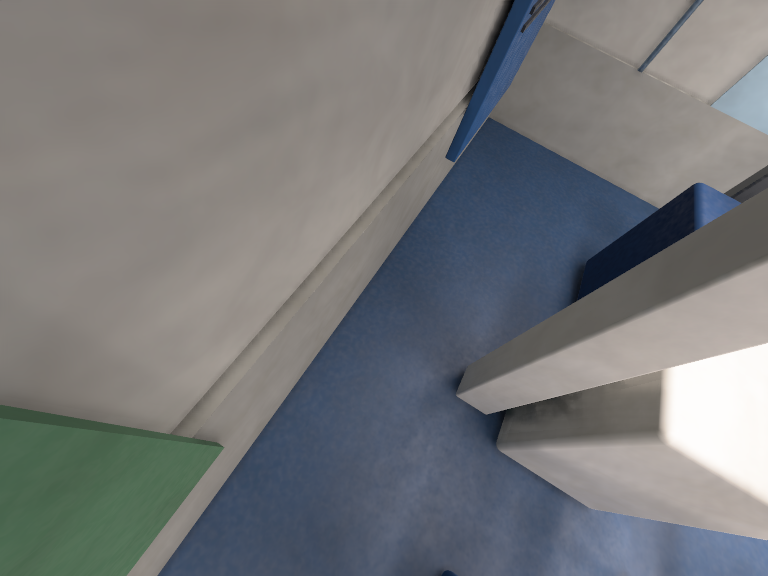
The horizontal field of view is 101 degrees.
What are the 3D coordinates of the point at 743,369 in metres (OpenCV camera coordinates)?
(1.721, 0.390, 1.506)

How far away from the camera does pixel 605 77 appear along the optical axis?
373.3cm

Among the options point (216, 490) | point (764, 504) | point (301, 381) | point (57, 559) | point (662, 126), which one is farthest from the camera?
point (662, 126)

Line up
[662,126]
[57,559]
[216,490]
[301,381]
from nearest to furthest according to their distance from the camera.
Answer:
[57,559]
[216,490]
[301,381]
[662,126]

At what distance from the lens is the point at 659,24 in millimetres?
3273

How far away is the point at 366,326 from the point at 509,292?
1544 mm

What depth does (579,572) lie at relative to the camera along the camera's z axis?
2.186m

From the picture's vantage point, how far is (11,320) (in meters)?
0.448

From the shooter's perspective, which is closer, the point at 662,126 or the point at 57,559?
the point at 57,559

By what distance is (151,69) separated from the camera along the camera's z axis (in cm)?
43.3

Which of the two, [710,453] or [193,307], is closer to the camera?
[193,307]

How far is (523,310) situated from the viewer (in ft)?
10.321

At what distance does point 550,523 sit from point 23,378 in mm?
2980

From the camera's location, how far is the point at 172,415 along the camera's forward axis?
3.418 ft

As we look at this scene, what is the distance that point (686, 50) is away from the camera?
331.1 cm

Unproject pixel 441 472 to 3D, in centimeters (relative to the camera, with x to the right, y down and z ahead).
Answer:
(42.2, 135.4, 230.7)

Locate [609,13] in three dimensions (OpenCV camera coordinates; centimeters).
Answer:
(243.0, -295.8, 338.9)

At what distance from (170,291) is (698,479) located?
211.1cm

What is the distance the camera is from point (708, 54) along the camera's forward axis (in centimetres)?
325.7

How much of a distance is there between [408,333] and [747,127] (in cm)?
440.8

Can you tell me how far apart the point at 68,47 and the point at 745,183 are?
4.567 meters

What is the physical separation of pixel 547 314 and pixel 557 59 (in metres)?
3.152

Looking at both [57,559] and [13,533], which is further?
[57,559]
